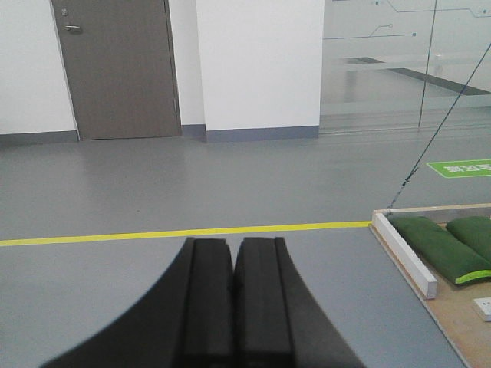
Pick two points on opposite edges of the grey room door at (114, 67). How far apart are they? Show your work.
Actual size ~ 89.5 cm
Endpoints: (66, 73), (173, 61)
Size in pixels = sqrt((173 - 66)**2 + (73 - 61)**2) = 108 px
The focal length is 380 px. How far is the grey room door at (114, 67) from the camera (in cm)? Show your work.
Distance = focal length * actual size / size in pixels = 380 * 89.5 / 108 = 314.9 cm
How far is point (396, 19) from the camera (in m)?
2.99
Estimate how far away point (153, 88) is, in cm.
324.5
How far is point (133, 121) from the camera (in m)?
3.35
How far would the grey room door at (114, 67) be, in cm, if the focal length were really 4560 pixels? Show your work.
Distance = focal length * actual size / size in pixels = 4560 * 89.5 / 108 = 3778.9 cm
